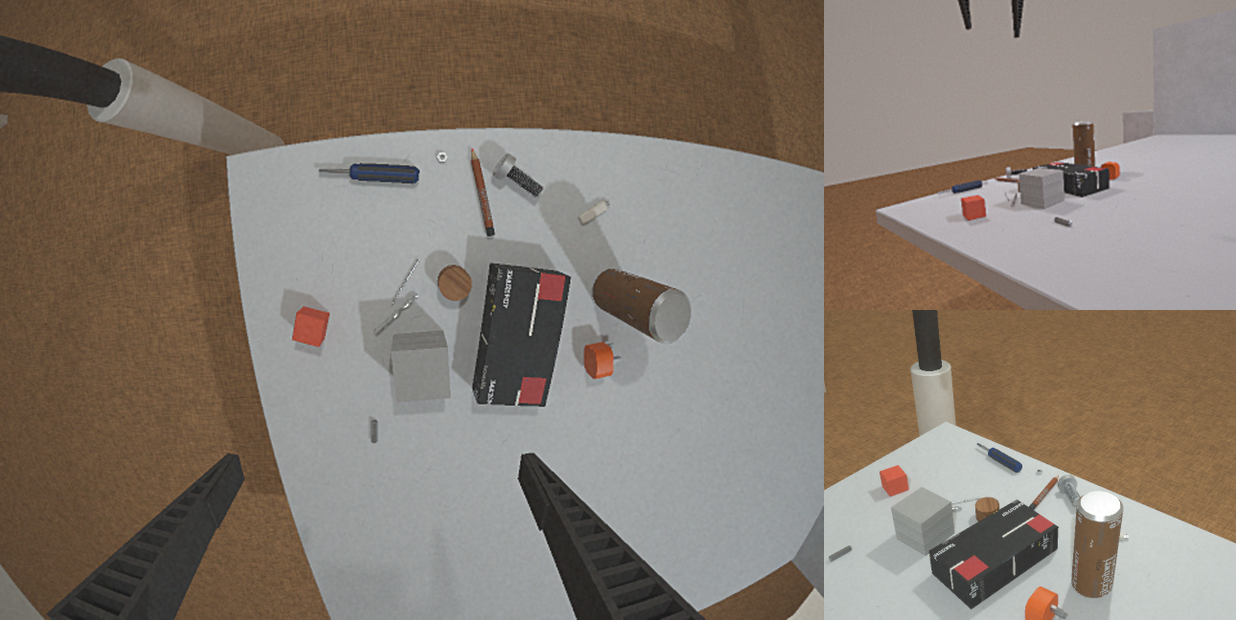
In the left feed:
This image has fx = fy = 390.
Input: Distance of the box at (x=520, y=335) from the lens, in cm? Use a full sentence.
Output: The depth of the box at (x=520, y=335) is 41 cm.
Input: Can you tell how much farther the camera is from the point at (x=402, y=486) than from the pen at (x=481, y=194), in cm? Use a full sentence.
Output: Measured from the camera, the point at (x=402, y=486) sits behind the pen at (x=481, y=194) by 10 cm.
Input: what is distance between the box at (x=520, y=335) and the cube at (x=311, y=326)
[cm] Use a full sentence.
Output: The straight-line distance between the box at (x=520, y=335) and the cube at (x=311, y=326) is 22 cm.
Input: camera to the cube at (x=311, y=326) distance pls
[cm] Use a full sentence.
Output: Looking through the camera, the cube at (x=311, y=326) is about 41 cm away.
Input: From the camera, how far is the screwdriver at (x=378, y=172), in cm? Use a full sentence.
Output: The distance from the camera to the screwdriver at (x=378, y=172) is 39 cm.
